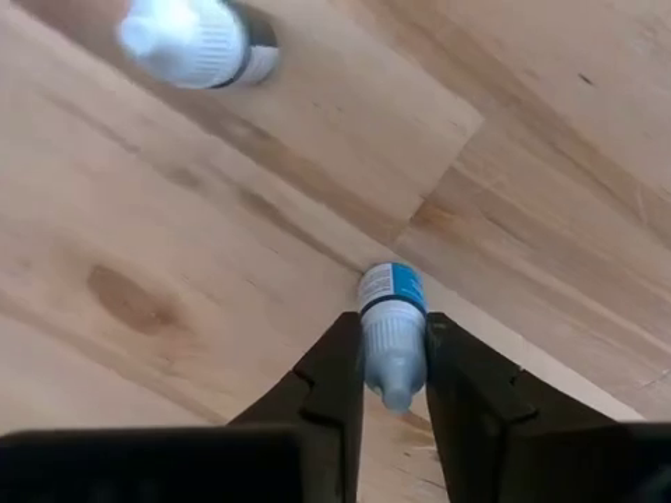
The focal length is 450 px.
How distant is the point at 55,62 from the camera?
124 millimetres

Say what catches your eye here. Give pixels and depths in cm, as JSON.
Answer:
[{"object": "tiny blue-banded dropper bottle", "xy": [390, 320], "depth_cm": 10.4}]

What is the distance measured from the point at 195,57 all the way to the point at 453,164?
6.6 cm

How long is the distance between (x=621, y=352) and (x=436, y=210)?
0.07 meters

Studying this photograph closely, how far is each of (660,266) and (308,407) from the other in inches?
4.09

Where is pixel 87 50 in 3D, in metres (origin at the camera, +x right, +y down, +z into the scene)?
(-0.066, -0.053, 0.121)

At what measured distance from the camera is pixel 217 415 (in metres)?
0.16

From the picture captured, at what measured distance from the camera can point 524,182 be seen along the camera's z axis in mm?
113

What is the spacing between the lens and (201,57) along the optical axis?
0.08m

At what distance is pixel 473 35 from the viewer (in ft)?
0.34

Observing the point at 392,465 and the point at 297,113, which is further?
the point at 392,465

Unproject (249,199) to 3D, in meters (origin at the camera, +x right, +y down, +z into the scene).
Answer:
(-0.024, -0.015, 0.128)

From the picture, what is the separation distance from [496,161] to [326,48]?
51 millimetres

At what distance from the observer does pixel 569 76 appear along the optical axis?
4.03 inches

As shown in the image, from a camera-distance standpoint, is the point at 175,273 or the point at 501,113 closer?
the point at 501,113

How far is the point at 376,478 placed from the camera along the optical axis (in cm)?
15.6

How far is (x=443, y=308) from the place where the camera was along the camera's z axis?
0.427 ft

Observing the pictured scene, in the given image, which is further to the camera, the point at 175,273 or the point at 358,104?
the point at 175,273
